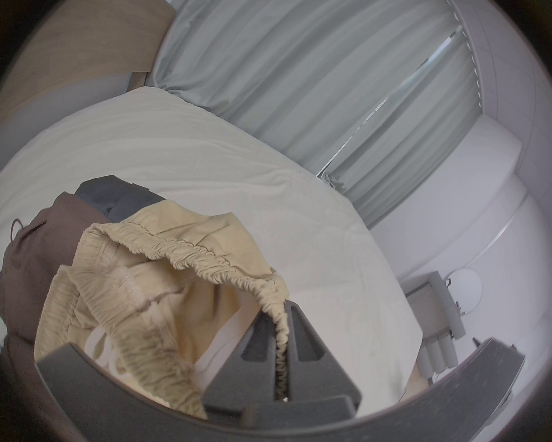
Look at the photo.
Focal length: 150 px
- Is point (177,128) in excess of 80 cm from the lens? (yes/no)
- No
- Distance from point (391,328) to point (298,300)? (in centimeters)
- 52 cm
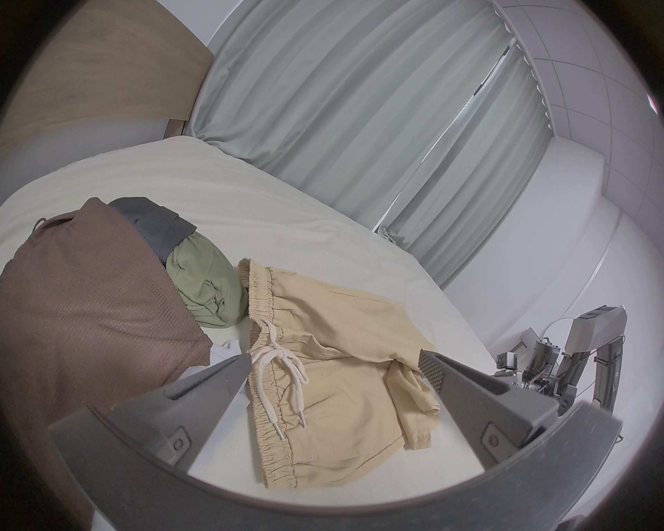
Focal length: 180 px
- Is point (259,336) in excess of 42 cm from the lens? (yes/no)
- No
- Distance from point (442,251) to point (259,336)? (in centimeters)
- 188 cm
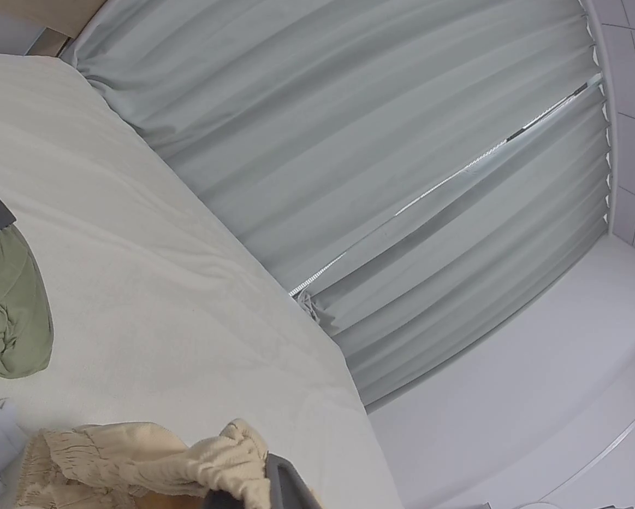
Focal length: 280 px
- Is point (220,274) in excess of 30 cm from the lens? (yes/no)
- Yes
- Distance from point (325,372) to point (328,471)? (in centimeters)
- 54 cm
